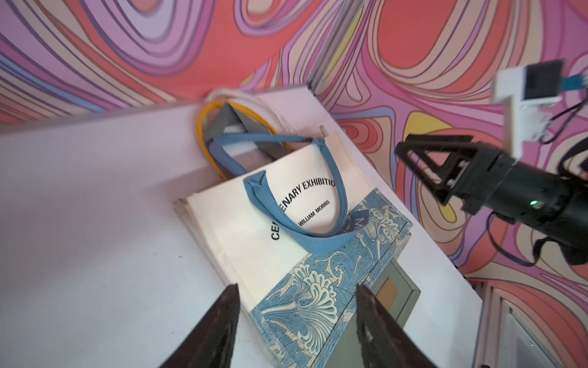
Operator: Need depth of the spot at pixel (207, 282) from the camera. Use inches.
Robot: 11.3
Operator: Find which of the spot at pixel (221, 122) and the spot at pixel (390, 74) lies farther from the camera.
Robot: spot at pixel (390, 74)
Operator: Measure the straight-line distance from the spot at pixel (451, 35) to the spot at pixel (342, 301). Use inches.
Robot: 21.3
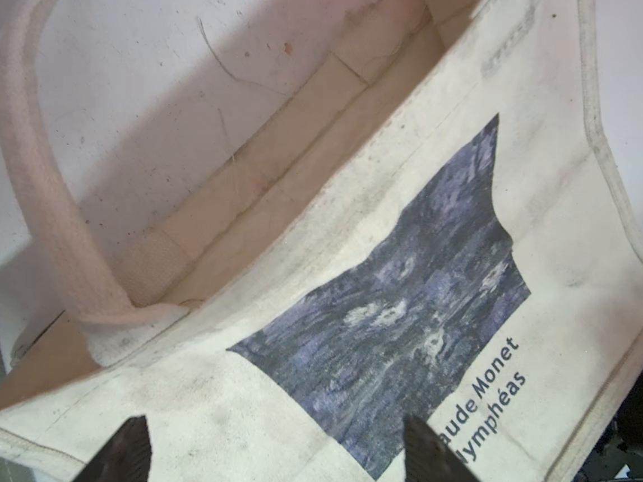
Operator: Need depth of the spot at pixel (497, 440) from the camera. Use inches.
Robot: 12.3
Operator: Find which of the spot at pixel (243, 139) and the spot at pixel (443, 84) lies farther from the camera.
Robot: spot at pixel (243, 139)
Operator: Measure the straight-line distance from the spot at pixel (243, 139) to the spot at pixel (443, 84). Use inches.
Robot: 4.6
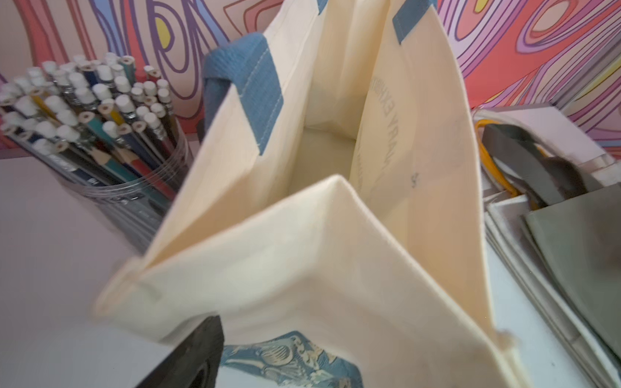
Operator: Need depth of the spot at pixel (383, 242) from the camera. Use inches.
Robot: 2.6
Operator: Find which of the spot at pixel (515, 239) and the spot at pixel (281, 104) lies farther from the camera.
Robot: spot at pixel (515, 239)
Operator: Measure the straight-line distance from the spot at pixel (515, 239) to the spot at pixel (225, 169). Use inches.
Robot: 16.5
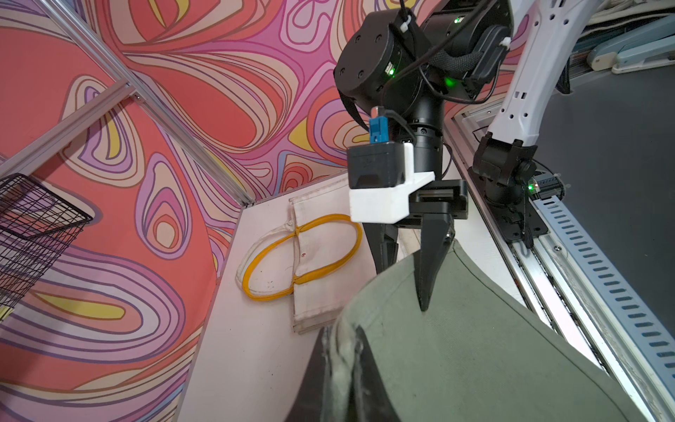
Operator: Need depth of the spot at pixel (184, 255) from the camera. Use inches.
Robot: 26.0
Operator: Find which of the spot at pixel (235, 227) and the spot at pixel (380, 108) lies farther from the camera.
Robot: spot at pixel (235, 227)
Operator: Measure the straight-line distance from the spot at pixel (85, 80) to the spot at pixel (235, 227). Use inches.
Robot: 20.2
